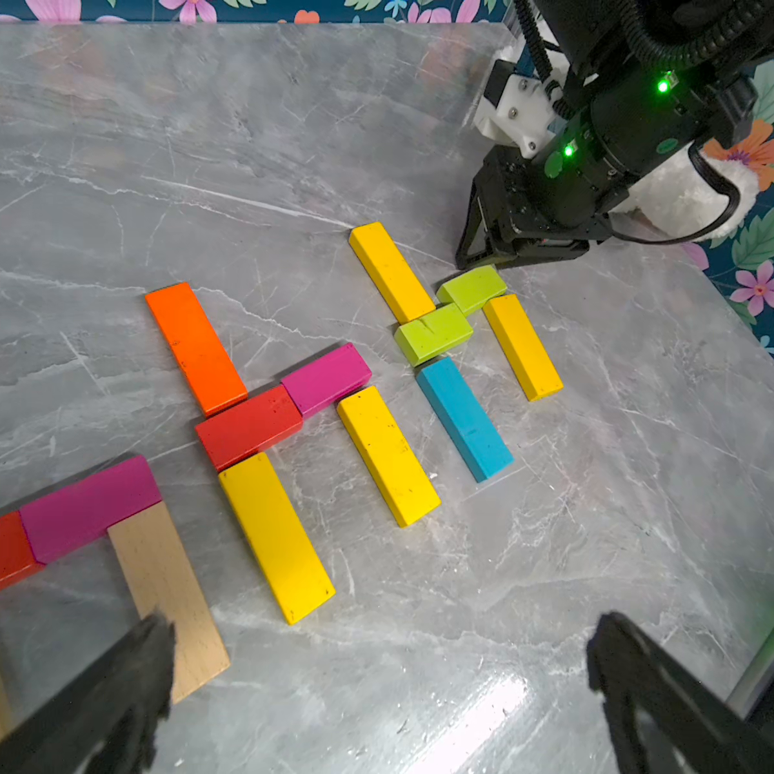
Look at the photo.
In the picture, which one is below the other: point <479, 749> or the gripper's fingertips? point <479, 749>
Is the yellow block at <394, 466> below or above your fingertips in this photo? above
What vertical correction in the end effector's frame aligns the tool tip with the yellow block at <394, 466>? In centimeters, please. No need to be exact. down 9 cm
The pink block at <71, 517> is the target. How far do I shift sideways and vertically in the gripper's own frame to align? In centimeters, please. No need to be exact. left 17 cm, down 7 cm
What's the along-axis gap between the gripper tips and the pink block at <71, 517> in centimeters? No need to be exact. about 11 cm
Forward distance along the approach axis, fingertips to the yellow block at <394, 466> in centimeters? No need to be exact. about 18 cm
